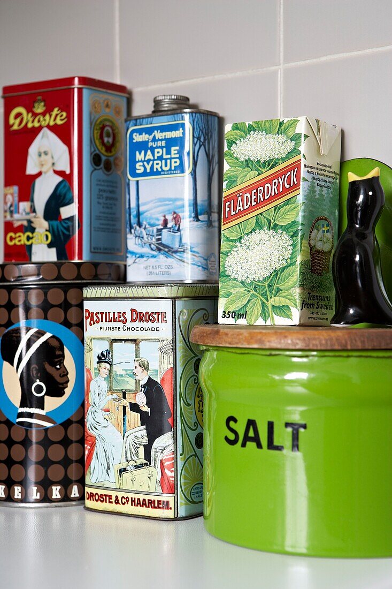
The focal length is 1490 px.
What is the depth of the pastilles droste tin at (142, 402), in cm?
91.5
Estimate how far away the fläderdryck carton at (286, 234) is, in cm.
91.7
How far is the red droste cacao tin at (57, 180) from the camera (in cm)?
103.3
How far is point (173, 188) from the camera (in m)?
0.983
